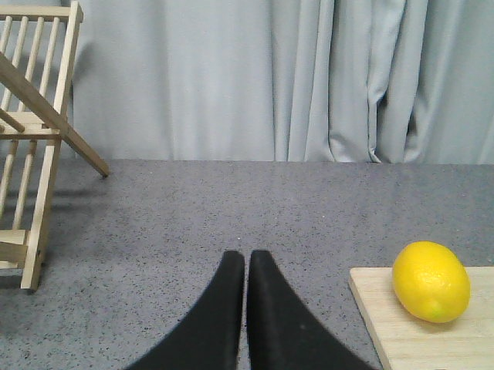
> Swinging the camera left or right: which one points it more away from the wooden rack at (34, 147)?
Right
> To set a cup down as far from the lemon as possible, which side of the image should it go on, left or right?
Left
